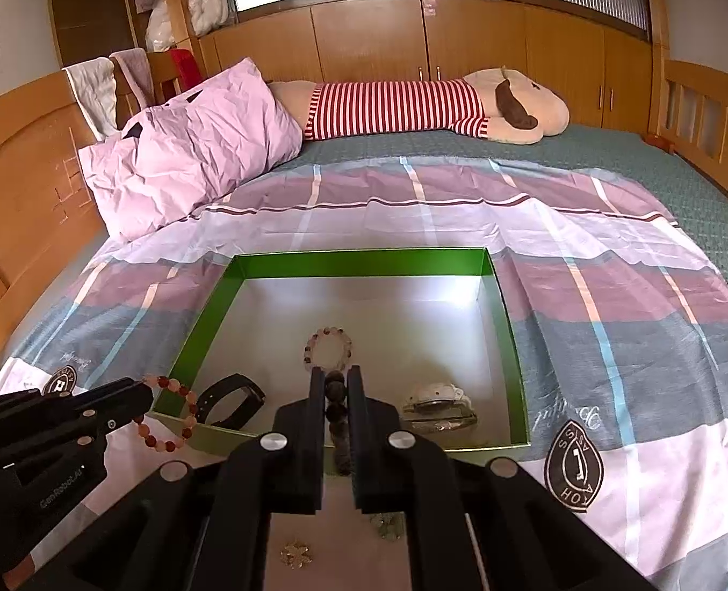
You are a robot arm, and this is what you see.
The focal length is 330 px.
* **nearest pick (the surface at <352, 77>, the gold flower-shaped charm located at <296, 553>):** The gold flower-shaped charm located at <296, 553>
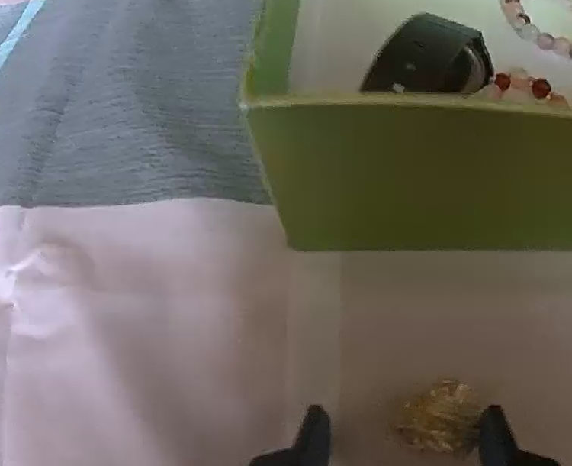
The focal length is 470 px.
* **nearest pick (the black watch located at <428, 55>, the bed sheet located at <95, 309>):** The black watch
